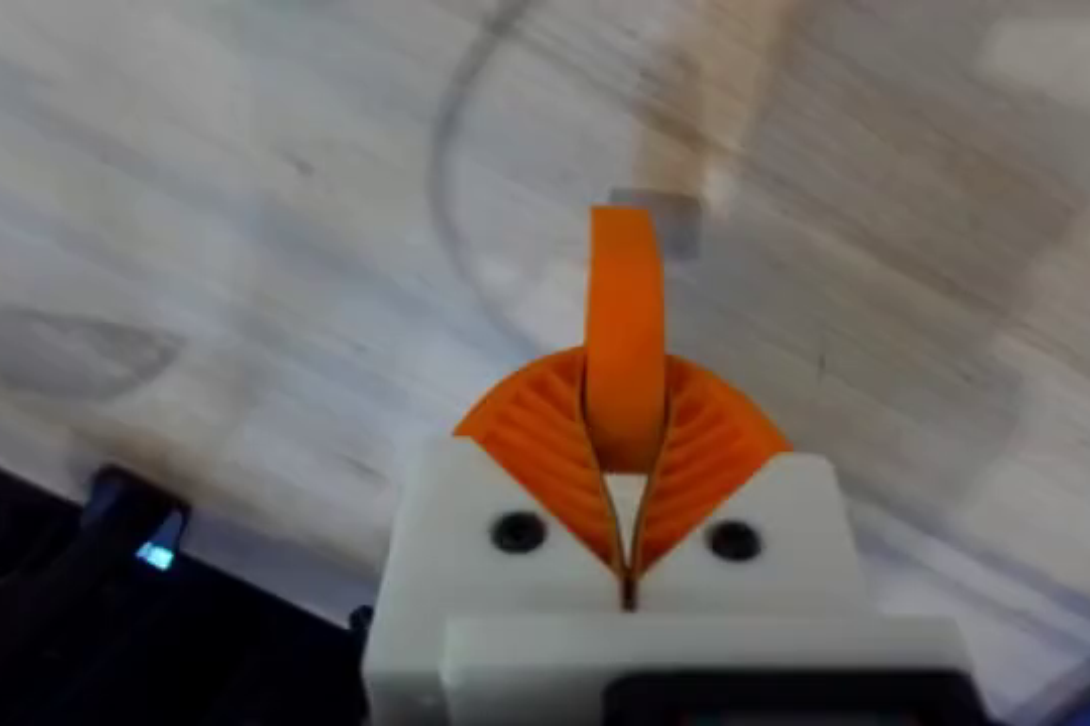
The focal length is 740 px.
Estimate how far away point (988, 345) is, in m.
0.266
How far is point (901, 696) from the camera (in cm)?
10.5
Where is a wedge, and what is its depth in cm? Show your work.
Pixel: (626, 321)
Opposite edges: (584, 339), (665, 339)
Apparent span = 665 - 584 = 81 px
Physical span ≈ 2.0 cm
Distance from the camera = focal length · physical span / apparent span = 740 · 2.0 / 81 = 18.3 cm
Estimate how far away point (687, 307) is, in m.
0.275
